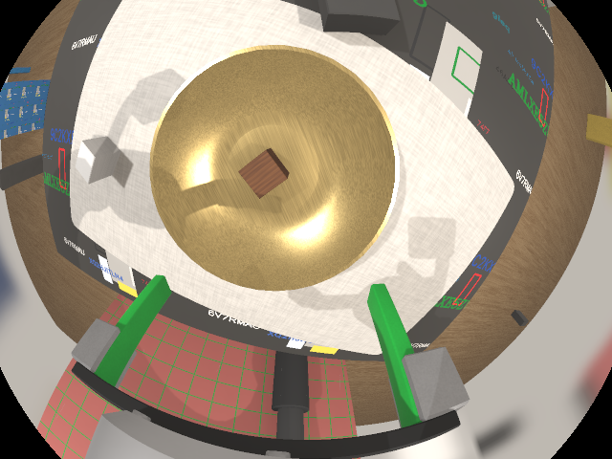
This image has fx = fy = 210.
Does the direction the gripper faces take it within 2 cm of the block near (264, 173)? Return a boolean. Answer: False
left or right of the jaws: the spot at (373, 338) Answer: Right
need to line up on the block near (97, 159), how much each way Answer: Left: 16.2 cm; up: 7.8 cm
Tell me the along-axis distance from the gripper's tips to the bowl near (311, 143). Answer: 8.7 cm
